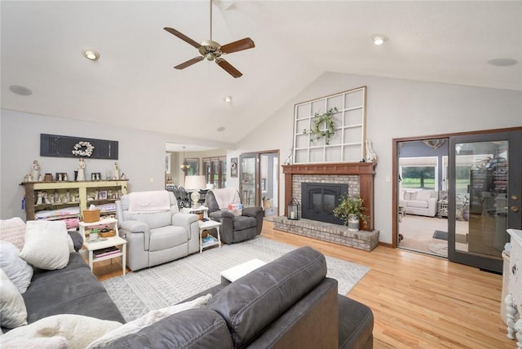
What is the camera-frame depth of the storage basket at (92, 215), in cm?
303.3
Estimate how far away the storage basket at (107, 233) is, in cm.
304.1
